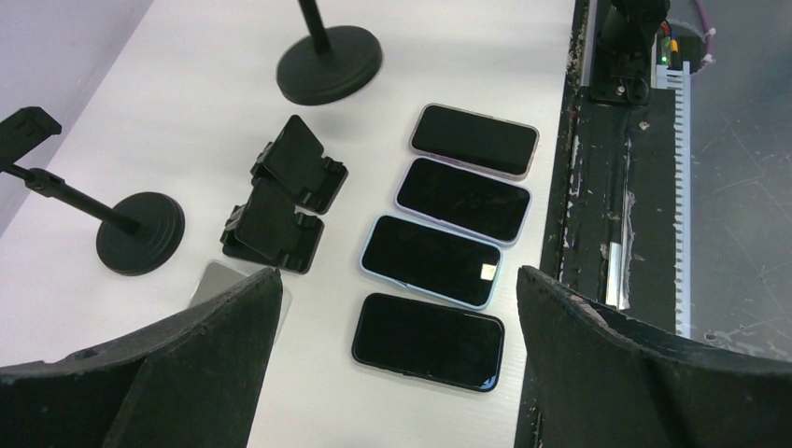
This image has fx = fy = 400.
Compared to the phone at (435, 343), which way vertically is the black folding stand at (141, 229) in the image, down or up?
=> up
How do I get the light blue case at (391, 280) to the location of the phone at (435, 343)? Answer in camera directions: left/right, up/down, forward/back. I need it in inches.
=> right by 1.8, down by 2.4, back by 1.2
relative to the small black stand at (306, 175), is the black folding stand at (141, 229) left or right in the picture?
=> left
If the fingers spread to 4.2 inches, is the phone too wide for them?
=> no
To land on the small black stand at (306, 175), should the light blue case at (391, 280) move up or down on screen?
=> up
